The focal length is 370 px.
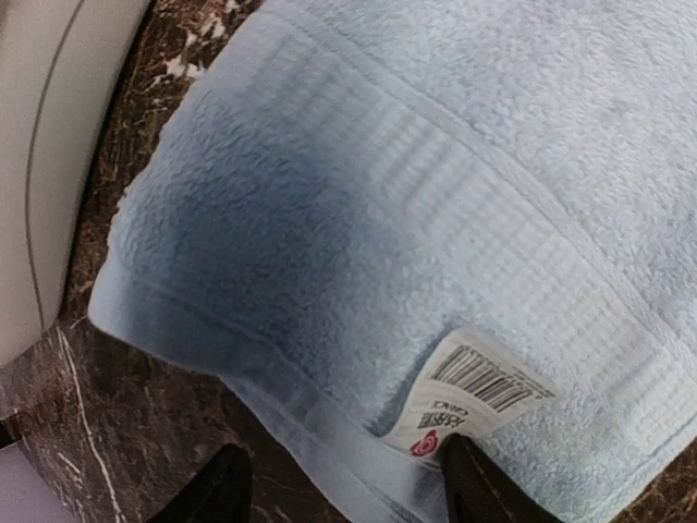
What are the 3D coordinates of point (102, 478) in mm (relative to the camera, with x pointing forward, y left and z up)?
(201, 171, -156)

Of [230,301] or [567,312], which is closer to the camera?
[567,312]

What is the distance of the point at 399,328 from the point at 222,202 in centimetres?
5.1

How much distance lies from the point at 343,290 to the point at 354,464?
5.0 centimetres

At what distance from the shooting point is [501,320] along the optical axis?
7.0cm

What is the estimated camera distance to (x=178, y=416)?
14.4cm

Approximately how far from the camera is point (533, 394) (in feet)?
0.228

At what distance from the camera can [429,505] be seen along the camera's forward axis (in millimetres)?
87

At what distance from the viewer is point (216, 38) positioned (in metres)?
0.108

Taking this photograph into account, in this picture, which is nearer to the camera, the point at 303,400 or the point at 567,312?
the point at 567,312

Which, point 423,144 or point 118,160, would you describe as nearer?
point 423,144

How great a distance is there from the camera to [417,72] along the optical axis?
0.227ft

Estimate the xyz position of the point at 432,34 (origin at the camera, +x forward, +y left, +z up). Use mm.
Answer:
(66, -19, 47)

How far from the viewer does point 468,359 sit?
2.89 inches

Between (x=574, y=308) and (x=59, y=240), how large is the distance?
192mm

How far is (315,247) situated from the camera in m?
0.085

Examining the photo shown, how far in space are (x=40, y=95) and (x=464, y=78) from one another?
0.131 metres

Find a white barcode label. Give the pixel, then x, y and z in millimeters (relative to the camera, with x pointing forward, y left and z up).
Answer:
(479,393), at (74, -31, -29)
